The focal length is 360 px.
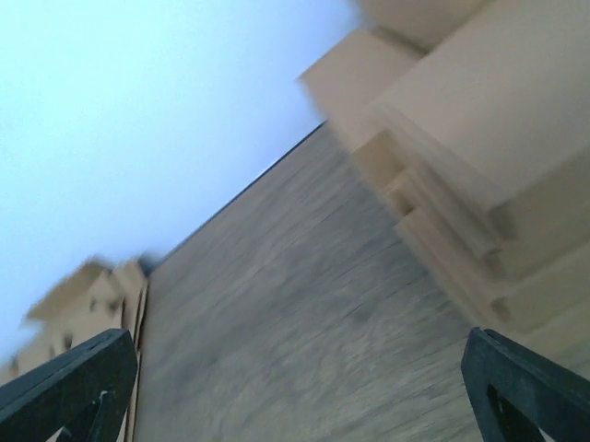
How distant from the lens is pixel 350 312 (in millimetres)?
330

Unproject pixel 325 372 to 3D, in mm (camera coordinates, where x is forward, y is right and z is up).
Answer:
(312, 28, -132)

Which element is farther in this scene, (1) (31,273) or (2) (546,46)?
(1) (31,273)

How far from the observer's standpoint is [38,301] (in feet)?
2.078

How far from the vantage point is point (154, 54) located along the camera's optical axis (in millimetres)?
448

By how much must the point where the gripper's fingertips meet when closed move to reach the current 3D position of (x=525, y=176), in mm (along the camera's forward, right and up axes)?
(61, 100, 54)

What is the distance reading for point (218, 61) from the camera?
47.1 cm

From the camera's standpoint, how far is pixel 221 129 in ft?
1.734

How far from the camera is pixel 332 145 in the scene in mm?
489

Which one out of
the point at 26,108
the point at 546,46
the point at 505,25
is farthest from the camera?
the point at 26,108

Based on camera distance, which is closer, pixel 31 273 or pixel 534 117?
pixel 534 117

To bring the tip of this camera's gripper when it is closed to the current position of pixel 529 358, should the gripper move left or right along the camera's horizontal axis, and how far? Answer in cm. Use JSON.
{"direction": "right", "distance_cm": 4.8}

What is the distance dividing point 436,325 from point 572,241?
0.407 ft

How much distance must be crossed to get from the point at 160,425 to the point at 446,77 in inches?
17.30

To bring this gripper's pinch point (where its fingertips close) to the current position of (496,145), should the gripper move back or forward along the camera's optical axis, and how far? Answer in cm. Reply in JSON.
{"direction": "forward", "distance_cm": 7.8}

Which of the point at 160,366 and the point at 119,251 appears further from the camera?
the point at 119,251

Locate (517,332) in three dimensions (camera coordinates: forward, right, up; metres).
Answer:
(0.212, 0.134, -0.067)

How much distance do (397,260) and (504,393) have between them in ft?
0.827

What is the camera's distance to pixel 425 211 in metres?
0.284

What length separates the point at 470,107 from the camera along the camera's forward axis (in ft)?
0.642

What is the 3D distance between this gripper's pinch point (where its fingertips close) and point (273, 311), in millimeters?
303

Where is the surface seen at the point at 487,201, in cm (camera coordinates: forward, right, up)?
(16.1, 8.8, 0.9)

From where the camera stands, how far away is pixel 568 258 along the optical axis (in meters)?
0.184

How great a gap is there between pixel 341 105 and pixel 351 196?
115mm

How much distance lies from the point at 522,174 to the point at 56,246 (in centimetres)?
64.6

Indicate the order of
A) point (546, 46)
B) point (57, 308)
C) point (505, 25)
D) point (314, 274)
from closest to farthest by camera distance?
point (546, 46), point (505, 25), point (314, 274), point (57, 308)

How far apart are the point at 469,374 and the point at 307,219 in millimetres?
347
